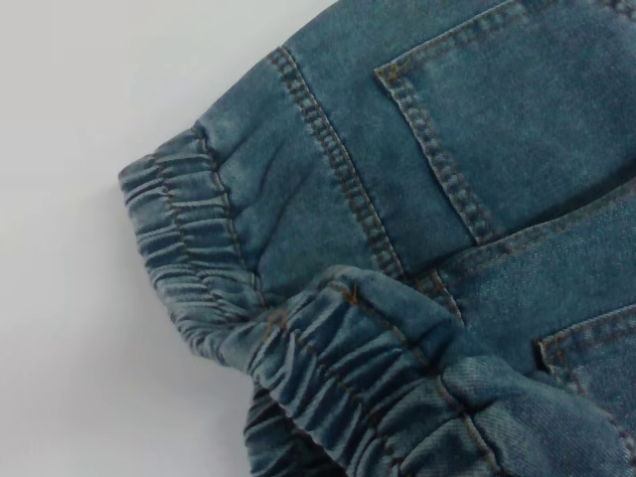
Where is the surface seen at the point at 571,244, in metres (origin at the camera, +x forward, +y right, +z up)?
(0.248, 0.106, -0.002)

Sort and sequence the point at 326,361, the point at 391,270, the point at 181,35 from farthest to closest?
the point at 181,35 > the point at 391,270 > the point at 326,361

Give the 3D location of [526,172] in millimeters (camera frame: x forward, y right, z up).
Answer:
(265, 94, 30)

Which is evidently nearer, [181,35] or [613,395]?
[613,395]

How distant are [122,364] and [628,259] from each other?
8.43 inches

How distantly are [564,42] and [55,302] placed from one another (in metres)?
0.258

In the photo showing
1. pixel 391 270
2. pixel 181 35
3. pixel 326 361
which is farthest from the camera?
pixel 181 35

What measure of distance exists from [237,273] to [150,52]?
0.433ft

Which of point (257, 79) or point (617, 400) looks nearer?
point (617, 400)

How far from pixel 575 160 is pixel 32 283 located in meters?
0.248

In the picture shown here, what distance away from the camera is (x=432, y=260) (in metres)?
0.258

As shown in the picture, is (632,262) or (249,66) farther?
(249,66)

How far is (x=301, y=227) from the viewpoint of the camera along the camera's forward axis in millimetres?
263

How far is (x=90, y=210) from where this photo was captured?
287 millimetres

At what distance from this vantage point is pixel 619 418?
0.758ft

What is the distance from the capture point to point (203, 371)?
0.854 ft

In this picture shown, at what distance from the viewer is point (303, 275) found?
0.258 m

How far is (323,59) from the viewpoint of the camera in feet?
0.920

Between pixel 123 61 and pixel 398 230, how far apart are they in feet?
0.548

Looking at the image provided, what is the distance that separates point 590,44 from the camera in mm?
273

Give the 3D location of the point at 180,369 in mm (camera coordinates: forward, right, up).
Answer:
(262, -56, -55)

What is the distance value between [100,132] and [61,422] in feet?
0.448

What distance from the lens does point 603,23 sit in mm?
273
